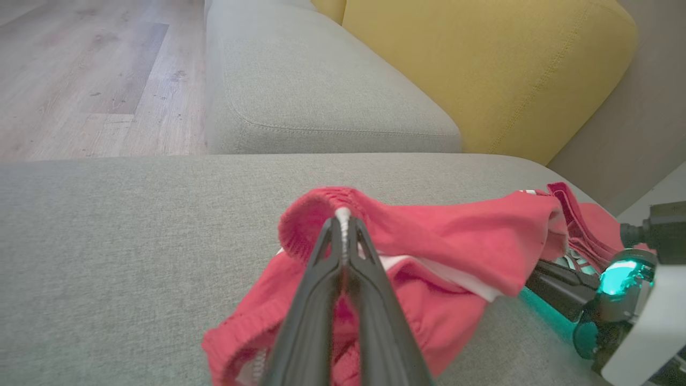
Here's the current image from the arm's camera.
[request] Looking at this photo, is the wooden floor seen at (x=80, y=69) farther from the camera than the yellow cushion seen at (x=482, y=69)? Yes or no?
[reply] yes
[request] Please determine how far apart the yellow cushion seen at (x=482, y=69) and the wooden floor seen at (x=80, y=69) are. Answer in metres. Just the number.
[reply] 1.482
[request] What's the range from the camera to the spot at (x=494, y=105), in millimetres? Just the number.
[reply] 612
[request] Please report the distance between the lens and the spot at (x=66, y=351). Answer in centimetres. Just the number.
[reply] 12.8
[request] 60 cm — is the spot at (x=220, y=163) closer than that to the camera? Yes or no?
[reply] yes
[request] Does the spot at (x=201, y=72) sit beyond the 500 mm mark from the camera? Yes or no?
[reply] yes
